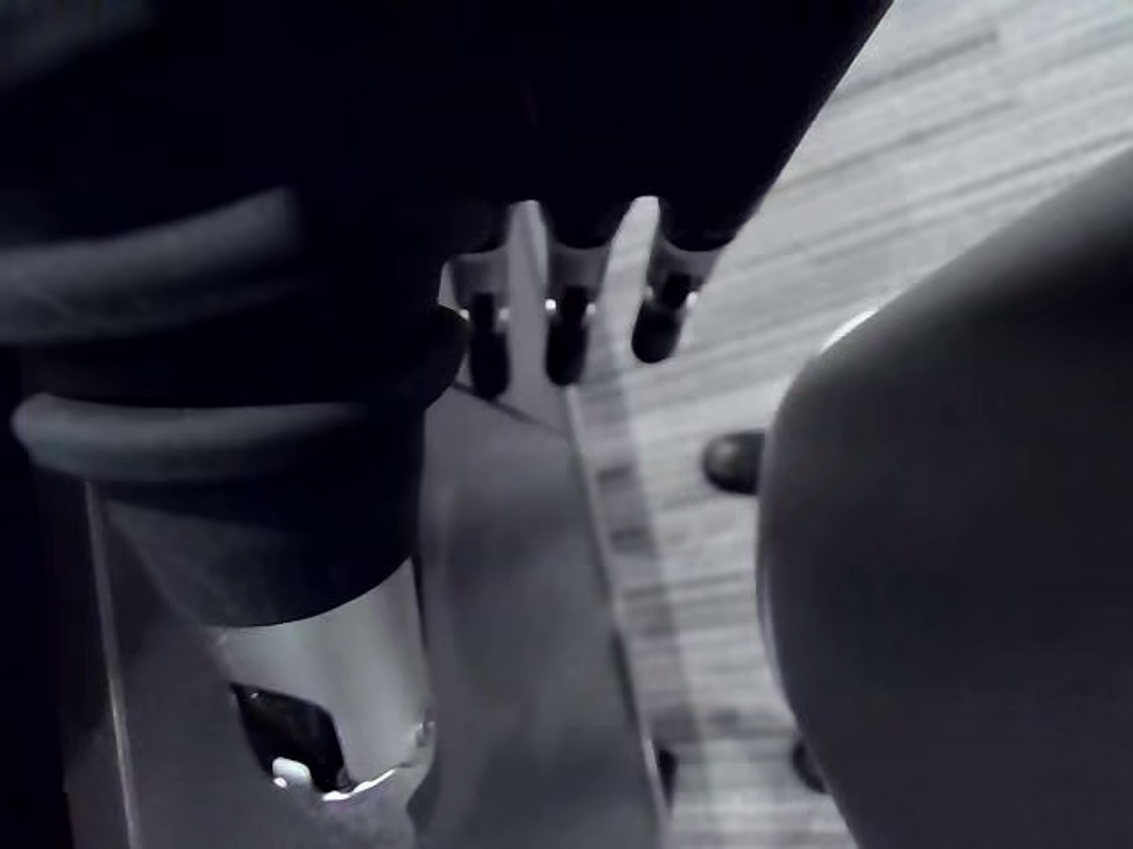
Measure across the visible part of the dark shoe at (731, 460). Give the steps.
Actual size ≈ 5.9 cm
Edge pixels: (727, 490), (735, 434)
Apparent size = √((735 − 727)² + (490 − 434)²) = 57 px
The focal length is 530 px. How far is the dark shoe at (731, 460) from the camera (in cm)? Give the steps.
Distance from the camera = focal length × actual size ÷ apparent size = 530 × 5.9 ÷ 57 = 54.9 cm
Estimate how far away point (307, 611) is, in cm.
6.4
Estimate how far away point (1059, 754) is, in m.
0.128
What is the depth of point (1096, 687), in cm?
12.0
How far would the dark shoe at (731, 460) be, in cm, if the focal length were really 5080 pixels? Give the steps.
Distance from the camera = focal length × actual size ÷ apparent size = 5080 × 5.9 ÷ 57 = 525.8 cm
